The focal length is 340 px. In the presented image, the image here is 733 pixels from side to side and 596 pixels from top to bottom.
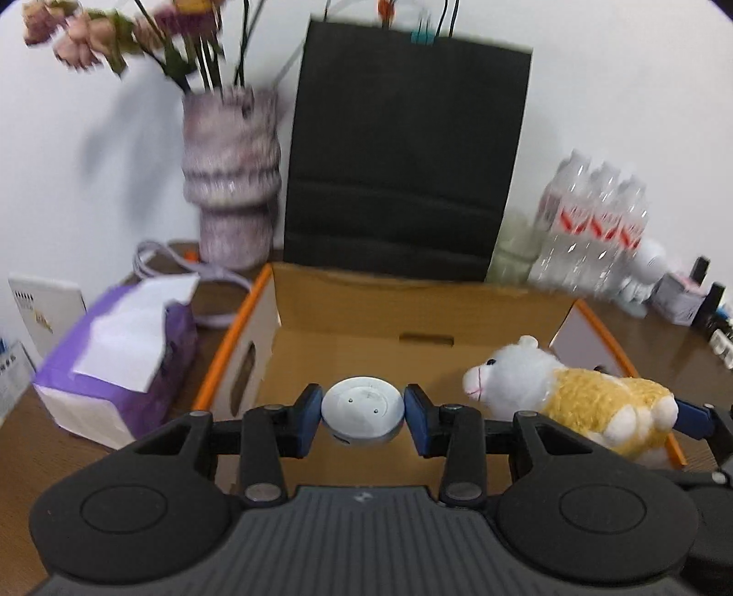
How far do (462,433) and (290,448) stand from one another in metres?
0.051

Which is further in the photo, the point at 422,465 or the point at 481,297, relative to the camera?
the point at 481,297

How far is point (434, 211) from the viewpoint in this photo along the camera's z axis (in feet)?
1.250

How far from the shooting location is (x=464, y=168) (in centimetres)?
35.0

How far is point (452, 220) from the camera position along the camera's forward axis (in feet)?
1.257

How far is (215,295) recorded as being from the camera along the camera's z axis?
0.388m

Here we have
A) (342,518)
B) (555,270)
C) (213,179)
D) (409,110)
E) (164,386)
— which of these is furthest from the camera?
(555,270)

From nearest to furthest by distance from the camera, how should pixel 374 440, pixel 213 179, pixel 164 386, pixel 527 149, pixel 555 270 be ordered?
pixel 374 440 → pixel 164 386 → pixel 213 179 → pixel 527 149 → pixel 555 270

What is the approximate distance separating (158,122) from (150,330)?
43.5cm

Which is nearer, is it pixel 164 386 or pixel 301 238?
pixel 164 386

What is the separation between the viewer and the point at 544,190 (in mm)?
459

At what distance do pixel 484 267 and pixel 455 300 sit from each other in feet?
0.360

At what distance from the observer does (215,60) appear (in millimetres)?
276

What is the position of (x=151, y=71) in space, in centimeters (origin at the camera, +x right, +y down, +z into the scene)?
(-35.1, -39.0, 37.9)

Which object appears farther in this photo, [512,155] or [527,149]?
[527,149]

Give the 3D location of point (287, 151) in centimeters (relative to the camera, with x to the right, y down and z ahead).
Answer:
(-10.8, -22.2, 44.1)

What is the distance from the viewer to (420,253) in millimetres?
409

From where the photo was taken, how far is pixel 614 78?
33.3 cm

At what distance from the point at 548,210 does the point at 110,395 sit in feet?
1.838

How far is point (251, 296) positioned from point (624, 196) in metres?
0.563

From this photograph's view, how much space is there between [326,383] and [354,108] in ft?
0.940

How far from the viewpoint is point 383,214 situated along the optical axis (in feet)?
1.275

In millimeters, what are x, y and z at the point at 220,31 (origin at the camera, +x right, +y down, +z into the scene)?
(-150, -287, 244)
